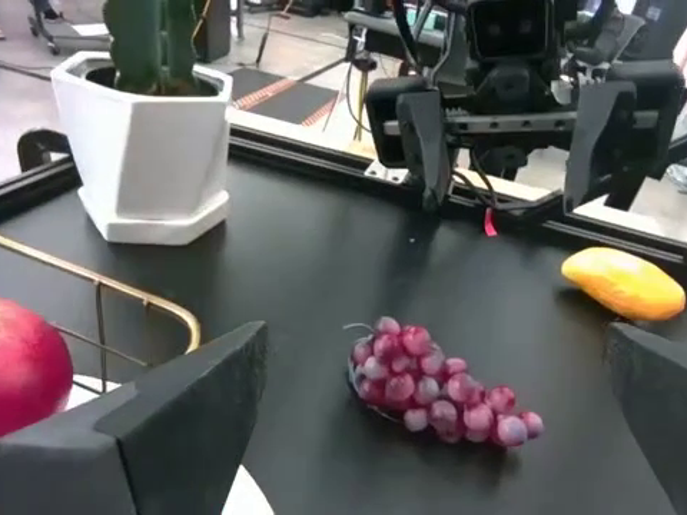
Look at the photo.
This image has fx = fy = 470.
lateral correction for the red pomegranate-like fruit seen at <3, 364> (metres) = 0.153 to the left
tool tip to the red pomegranate-like fruit seen at <3, 364> along axis (metres) = 0.046
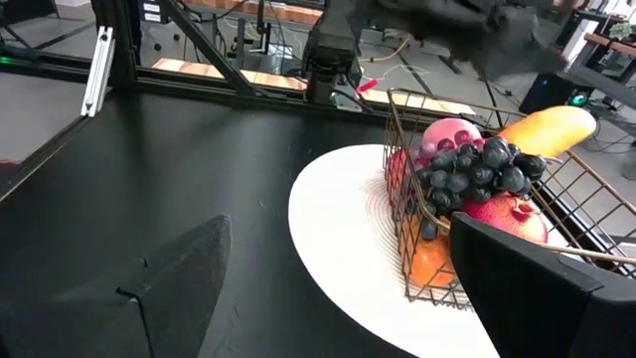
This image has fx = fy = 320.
lateral correction for the produce seen at <553, 129> (metres) = 0.255 to the right
tool tip to the red fruit seen at <509, 213> along axis (metres) = 0.145
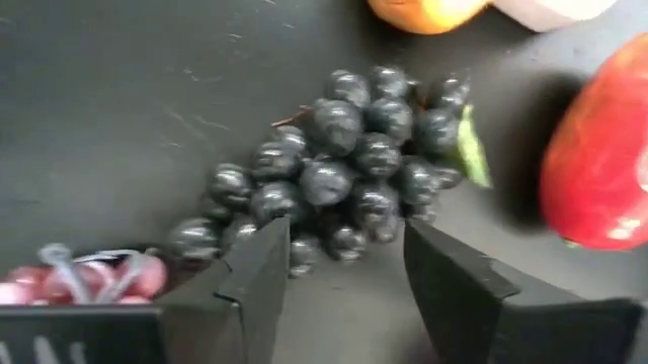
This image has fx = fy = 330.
lateral correction for the orange seen at <423, 16> (metres) = 0.031 to the right
tool tip to the orange seen at <423, 16> along axis (metres) = 0.051
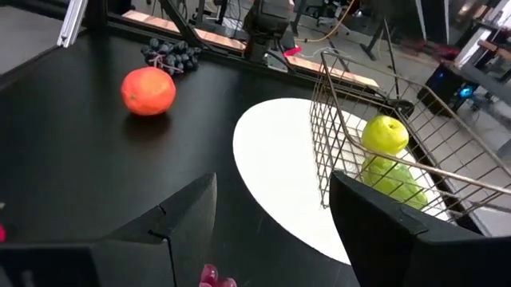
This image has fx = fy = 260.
lateral correction for the red fruit seen at <148, 88> (metres) = 0.156 to the left
tool tip to the green apple seen at <386, 132> along axis (metres) = 0.319
